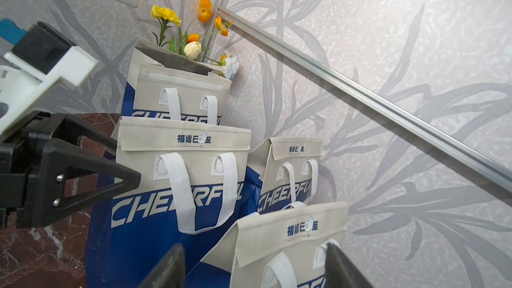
how far should the hand go to the side and up or down to be in front of the bag near (257, 278)
Round it.
0 inches right; 5 inches down

how far should the hand go to the side and up or down to be in front of the white handle near (278, 271)
Round it.
1 inch right; 5 inches down

How far into the scene is the bag near (257, 278), counting from the camera? Round it.
8 inches

How much further along its pointing direction must the tool tip go to reach the level of the white handle near (278, 271)? Round it.
3 inches

